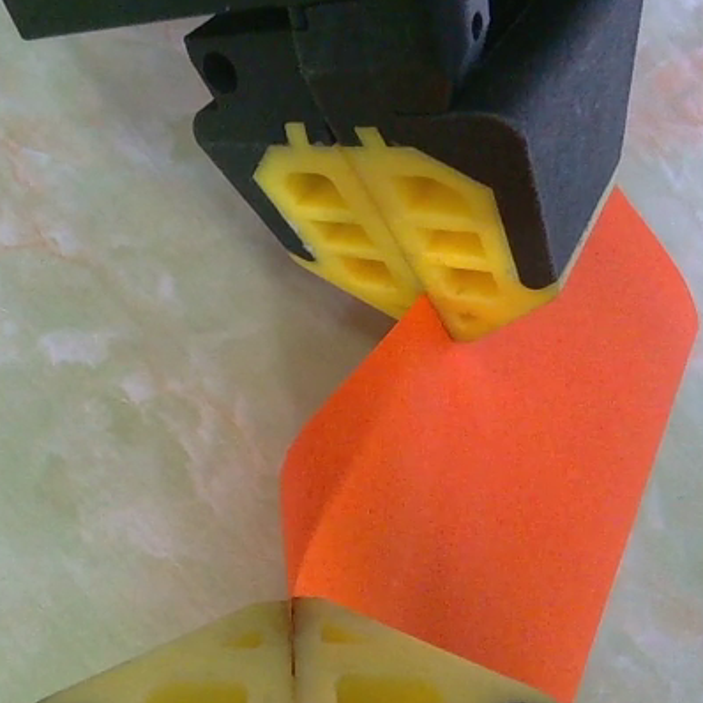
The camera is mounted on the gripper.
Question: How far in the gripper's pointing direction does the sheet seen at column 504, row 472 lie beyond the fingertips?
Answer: 6.6 cm.

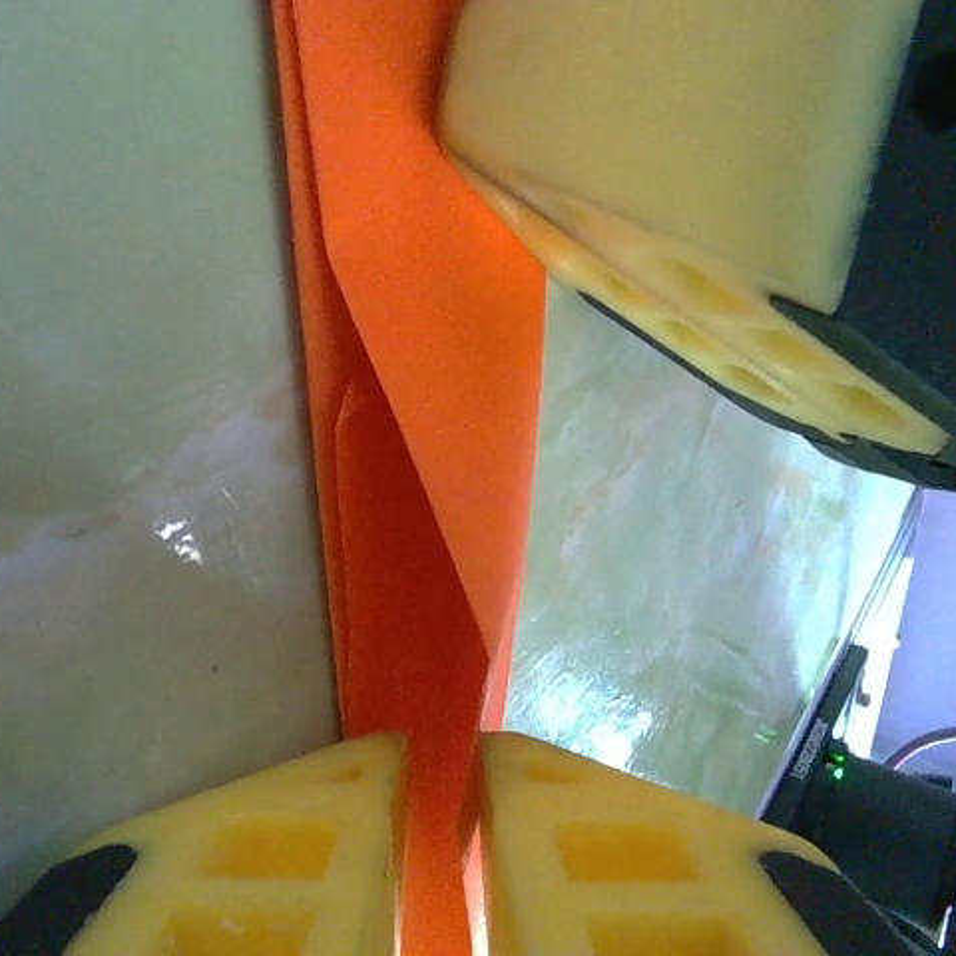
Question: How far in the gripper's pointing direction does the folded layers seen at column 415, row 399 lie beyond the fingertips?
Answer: 0.9 cm.

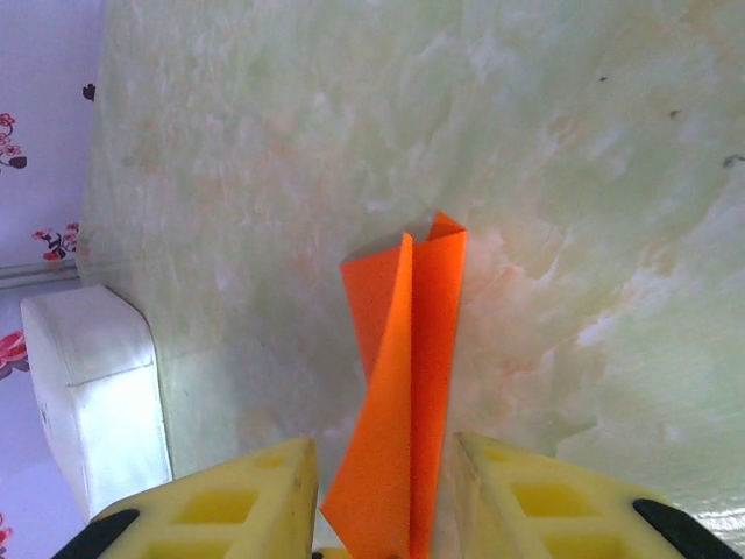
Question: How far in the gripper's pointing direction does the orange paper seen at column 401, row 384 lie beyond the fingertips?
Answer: 6.4 cm.

